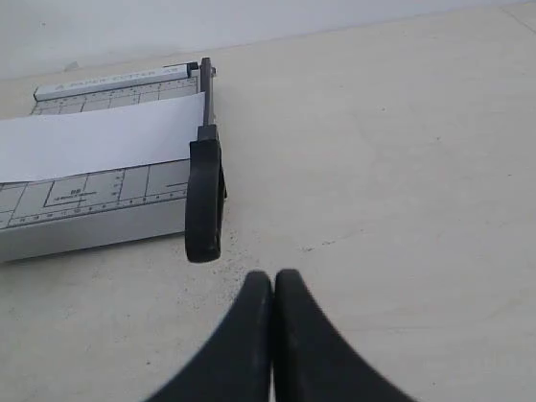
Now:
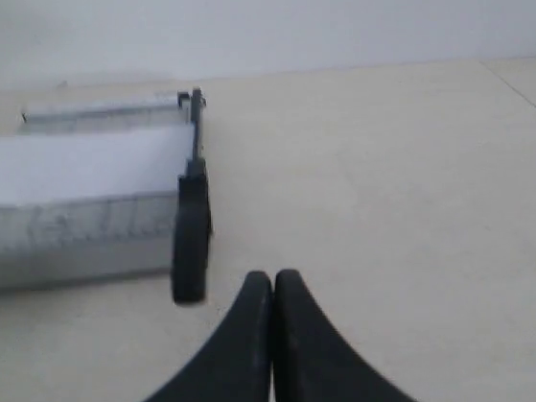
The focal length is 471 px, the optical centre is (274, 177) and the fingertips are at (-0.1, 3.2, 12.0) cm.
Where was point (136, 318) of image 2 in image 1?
[153, 278]
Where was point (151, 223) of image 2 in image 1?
[165, 189]
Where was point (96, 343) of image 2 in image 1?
[113, 304]
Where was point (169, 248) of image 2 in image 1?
[183, 211]
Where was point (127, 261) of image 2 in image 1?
[142, 226]
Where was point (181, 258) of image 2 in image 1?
[194, 218]
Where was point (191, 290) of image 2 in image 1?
[205, 249]
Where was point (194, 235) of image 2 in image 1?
[206, 196]
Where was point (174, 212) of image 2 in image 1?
[187, 177]
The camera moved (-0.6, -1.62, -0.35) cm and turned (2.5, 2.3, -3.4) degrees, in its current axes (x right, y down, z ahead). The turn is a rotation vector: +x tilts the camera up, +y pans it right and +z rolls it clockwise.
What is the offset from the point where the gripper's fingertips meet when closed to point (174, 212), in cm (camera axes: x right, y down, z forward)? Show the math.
Match in image 1: (187, 177)
Lens distortion: small
With the camera's turn undone = (187, 177) rotated by (-2.5, -2.3, 3.4) degrees = (167, 192)
Disparity in y = 192 - 212 = -20 px
Pixels from centre = 192 - 177 = 15 px
Depth = (focal length × move down - pixels from centre × move ahead) / disparity = (471 × (-1.62) - 15 × (-0.35)) / (-20) = (-763.02 - (-5.25)) / (-20) = -757.77 / (-20) = 37.9 cm
Right of the camera = (x - centre x) × depth / focal length = (174 - 274) × 37.9 / 471 = -8.0 cm
Down from the camera = (y - centre y) × depth / focal length = (212 - 177) × 37.9 / 471 = 2.8 cm
From the fingertips = (right, down, depth) - fingertips = (-8.0, 2.8, 37.9) - (-0.1, 3.2, 12.0) = (-7.9, -0.4, 25.9) cm
Between the fingers? no
